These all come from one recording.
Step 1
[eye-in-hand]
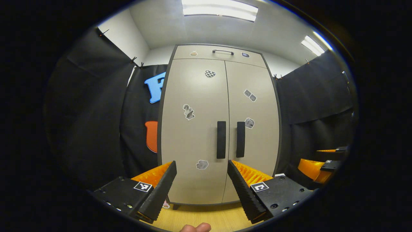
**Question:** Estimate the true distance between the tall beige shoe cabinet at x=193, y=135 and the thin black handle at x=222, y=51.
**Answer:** About 50.2 cm

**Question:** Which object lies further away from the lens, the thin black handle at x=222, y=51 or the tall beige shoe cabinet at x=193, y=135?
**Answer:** The thin black handle

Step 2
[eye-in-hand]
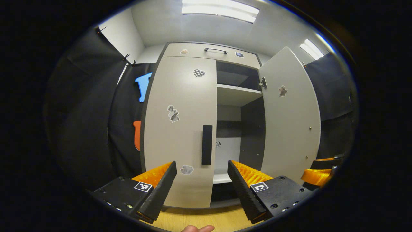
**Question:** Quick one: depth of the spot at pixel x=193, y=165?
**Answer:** About 29.4 cm

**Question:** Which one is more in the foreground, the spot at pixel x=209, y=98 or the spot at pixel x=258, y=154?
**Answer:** The spot at pixel x=209, y=98

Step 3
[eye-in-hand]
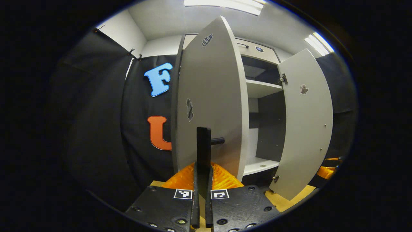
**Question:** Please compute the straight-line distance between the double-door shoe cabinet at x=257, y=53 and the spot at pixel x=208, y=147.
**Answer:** About 51.5 cm

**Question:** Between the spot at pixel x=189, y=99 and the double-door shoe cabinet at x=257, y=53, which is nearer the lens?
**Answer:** The spot at pixel x=189, y=99

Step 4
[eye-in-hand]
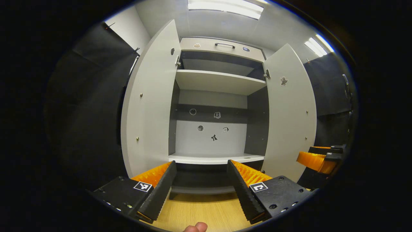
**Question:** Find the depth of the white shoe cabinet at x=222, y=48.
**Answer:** About 40.4 cm

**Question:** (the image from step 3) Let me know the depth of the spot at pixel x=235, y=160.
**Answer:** About 10.9 cm

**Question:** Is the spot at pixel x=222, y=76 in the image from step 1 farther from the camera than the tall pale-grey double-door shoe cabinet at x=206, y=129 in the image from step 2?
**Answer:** Yep

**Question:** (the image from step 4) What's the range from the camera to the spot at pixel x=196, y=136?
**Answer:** About 65.7 cm

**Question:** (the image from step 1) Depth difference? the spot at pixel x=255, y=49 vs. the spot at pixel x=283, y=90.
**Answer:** About 92.0 cm

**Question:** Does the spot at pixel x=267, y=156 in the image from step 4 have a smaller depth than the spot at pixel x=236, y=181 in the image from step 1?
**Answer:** Nope

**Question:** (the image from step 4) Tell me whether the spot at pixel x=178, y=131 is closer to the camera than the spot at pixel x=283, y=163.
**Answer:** Nope

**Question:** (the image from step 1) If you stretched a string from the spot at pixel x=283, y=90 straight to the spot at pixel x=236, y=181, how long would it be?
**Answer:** About 81.1 cm

